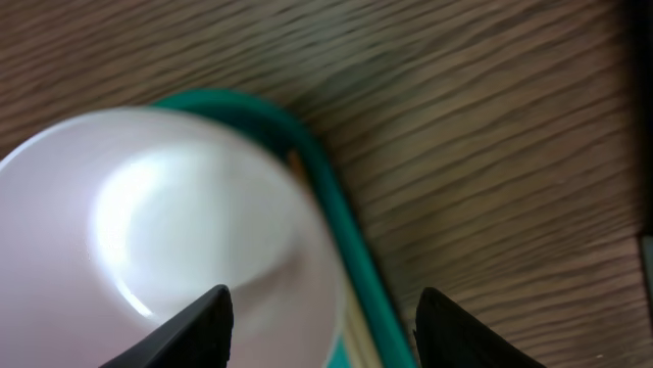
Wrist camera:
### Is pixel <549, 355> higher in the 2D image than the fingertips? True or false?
false

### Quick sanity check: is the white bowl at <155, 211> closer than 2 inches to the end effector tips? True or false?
false

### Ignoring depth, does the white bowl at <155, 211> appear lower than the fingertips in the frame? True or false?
false

